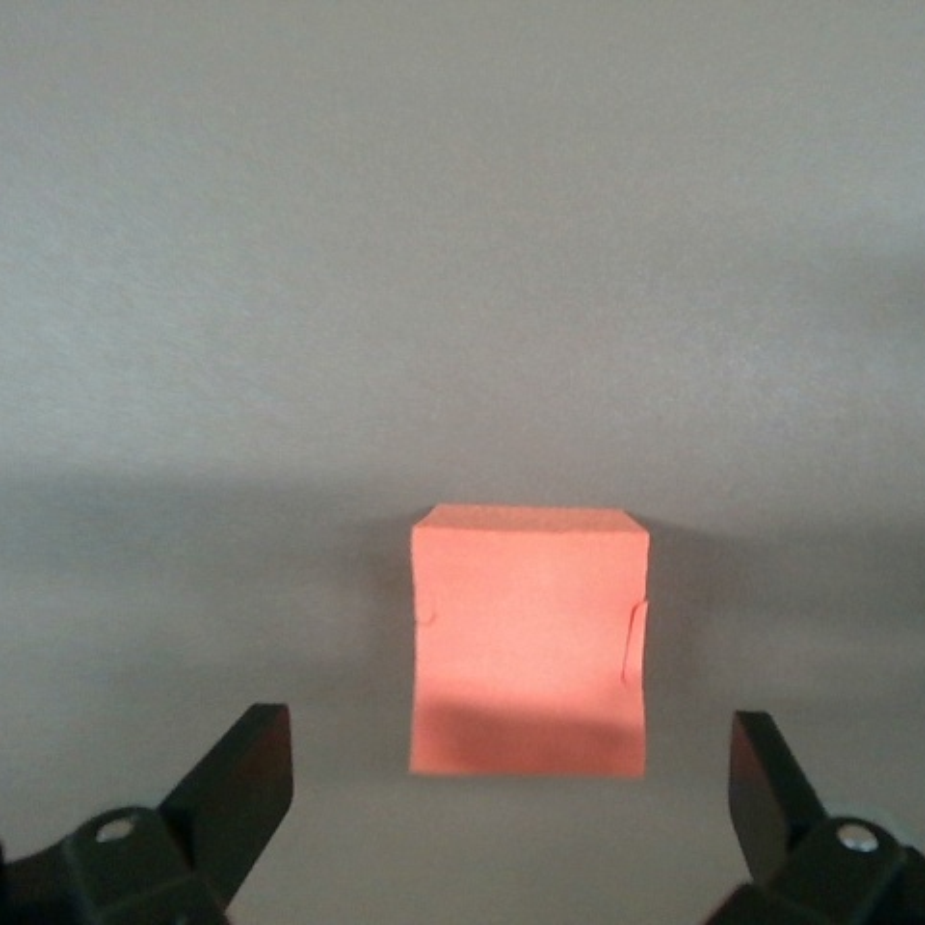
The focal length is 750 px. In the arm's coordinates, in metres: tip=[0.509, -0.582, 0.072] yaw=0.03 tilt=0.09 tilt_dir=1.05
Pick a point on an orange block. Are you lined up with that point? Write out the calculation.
Orange block: at (528, 640)
Where the gripper would land: (513, 724)
Error right in the image: about 0.005 m
Error up in the image: about 0.021 m
Image right, in the arm's axes = (cos(yaw), sin(yaw)) = (cos(0.03), sin(0.03)) = (1.000, 0.030)
Image up, in the arm's axes = (-sin(yaw), cos(yaw)) = (-0.030, 1.000)
Move = error right * image right + error up * image up = 0.005 * (1.000, 0.030) + 0.021 * (-0.030, 1.000) = (0.004, 0.021) m
Goal = tip + move = (0.509, -0.582) + (0.004, 0.021) = (0.513, -0.561) m
Length of the move = sqrt(0.004^2 + 0.021^2) = 0.021 m
Lined up (within 0.02 m)? 0.021 >= 0.02, so no
